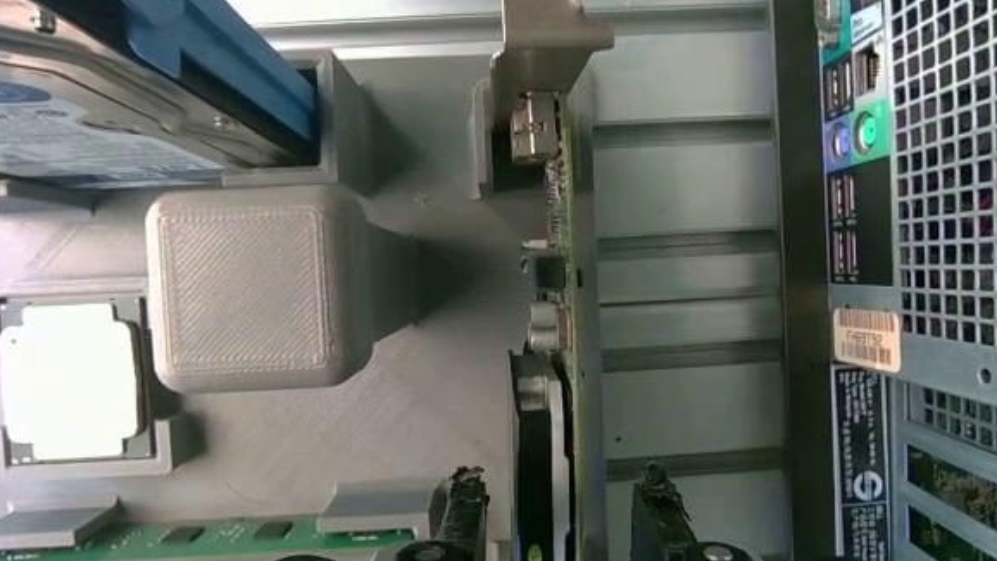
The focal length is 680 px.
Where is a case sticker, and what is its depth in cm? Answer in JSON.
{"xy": [865, 342], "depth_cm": 20.6}
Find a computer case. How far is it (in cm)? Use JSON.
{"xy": [944, 220], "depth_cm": 16.7}
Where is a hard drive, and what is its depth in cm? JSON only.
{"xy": [85, 133], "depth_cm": 14.8}
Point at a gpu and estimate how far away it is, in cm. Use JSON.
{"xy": [535, 461], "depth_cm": 16.1}
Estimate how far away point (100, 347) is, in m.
0.21
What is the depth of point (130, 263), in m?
0.23
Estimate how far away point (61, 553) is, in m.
0.21
